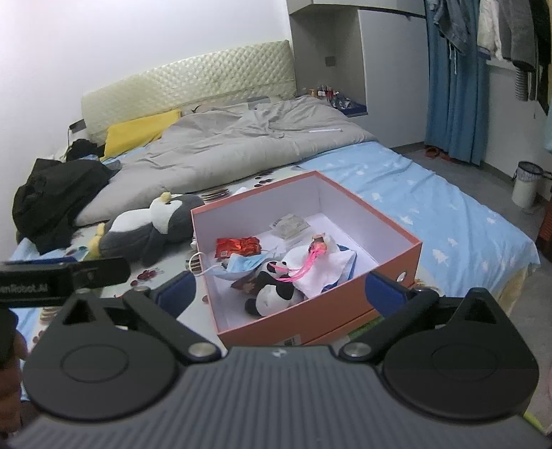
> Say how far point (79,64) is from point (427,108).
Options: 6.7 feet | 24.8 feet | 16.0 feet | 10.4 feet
10.4 feet
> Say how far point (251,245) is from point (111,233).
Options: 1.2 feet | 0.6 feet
1.2 feet
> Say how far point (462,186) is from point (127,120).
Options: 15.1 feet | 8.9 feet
8.9 feet
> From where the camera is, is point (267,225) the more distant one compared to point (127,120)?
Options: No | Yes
No
